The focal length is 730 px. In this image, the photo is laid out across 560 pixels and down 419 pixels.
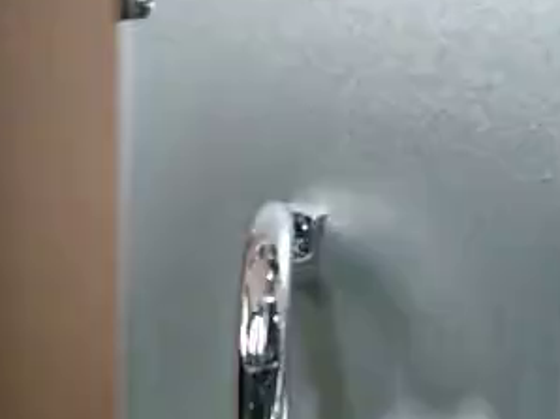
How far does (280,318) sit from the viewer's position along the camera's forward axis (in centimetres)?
14.0

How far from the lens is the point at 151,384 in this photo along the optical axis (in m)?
0.186

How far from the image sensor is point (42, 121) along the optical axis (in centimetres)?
37.3

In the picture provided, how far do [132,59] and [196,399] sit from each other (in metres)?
0.087

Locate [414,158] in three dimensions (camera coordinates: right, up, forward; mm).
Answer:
(31, 11, 165)

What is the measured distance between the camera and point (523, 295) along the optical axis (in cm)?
15.4

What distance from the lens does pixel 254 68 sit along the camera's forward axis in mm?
178

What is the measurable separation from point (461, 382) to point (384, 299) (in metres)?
0.026

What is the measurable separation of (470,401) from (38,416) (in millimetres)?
298

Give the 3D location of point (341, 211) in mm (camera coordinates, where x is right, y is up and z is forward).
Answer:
(15, -1, 176)

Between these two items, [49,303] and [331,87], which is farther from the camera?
[49,303]

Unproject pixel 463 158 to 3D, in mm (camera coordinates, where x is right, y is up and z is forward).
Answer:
(40, 11, 159)

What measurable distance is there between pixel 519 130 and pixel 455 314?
0.043 m

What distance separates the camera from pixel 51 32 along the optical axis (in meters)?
0.367

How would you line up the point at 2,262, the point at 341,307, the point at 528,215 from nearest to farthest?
the point at 528,215 < the point at 341,307 < the point at 2,262

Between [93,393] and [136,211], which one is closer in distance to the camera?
[136,211]

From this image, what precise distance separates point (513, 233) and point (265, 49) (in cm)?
7.2

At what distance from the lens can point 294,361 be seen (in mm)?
180

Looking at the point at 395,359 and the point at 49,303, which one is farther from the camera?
the point at 49,303

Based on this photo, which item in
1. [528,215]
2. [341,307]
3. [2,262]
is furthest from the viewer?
[2,262]

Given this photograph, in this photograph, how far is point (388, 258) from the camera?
0.171 meters

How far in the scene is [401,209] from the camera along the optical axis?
0.168 m

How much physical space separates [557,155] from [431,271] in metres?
0.038
